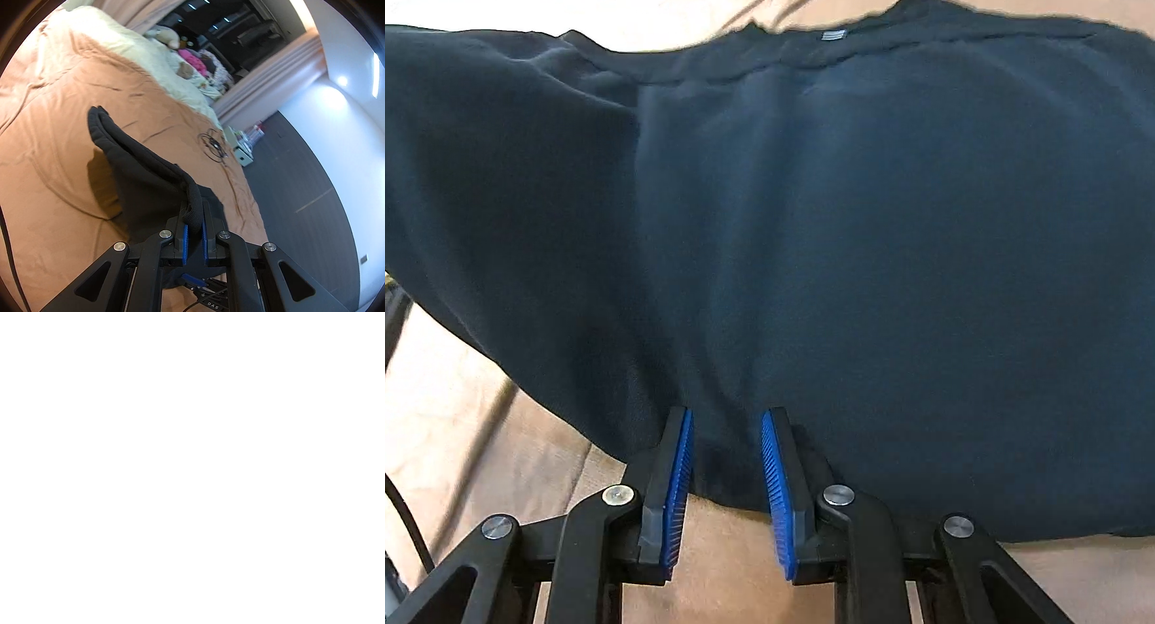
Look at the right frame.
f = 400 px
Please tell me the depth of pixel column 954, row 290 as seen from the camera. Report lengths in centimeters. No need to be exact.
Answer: 13 centimeters from the camera.
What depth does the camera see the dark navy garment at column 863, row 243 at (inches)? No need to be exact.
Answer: I'd estimate 6 inches.
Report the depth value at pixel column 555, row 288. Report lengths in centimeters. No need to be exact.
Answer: Maybe 15 centimeters.
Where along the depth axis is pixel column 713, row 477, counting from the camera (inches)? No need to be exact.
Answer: Roughly 5 inches from the viewpoint.
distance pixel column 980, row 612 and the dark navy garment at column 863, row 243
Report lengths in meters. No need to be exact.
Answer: Around 0.13 meters.
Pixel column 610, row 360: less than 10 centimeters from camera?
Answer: No.
